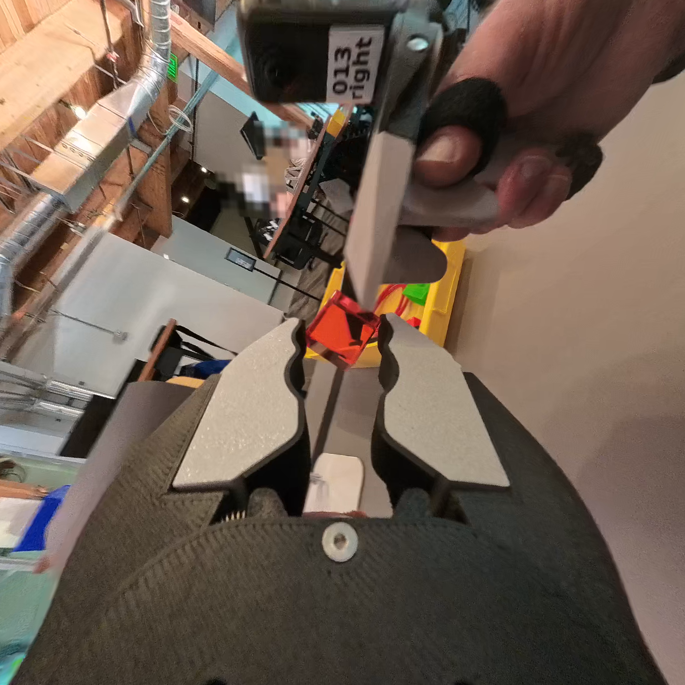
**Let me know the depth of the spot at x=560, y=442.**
Approx. 23.2 centimetres

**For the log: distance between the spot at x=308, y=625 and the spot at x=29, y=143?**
Approx. 495.8 centimetres

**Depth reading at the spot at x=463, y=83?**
Approx. 11.0 centimetres

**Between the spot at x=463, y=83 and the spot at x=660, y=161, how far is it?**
Approx. 27.1 centimetres

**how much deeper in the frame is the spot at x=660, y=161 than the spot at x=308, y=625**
Approx. 20.7 centimetres

